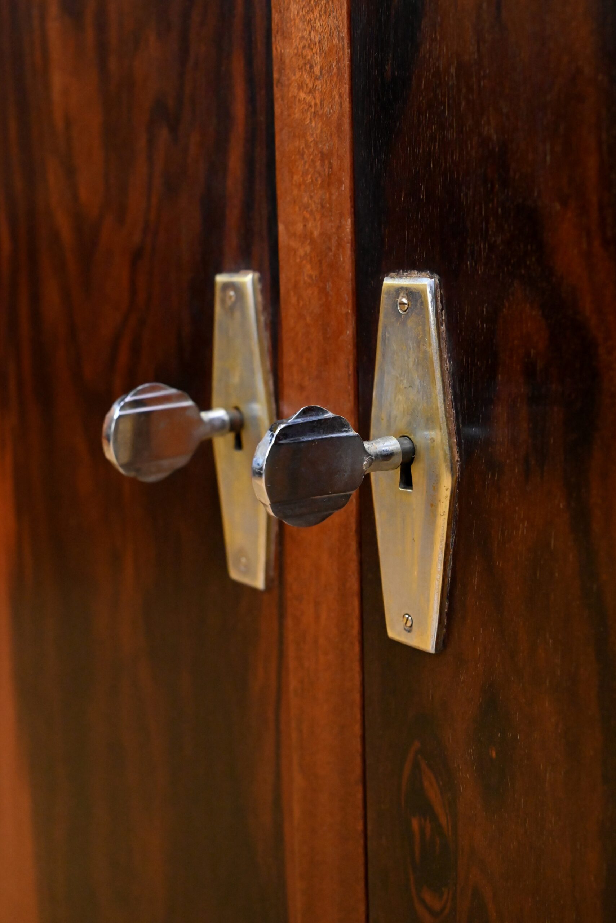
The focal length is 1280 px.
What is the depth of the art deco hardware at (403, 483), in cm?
41.9
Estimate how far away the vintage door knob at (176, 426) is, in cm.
50.4
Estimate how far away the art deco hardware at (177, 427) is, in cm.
50.4
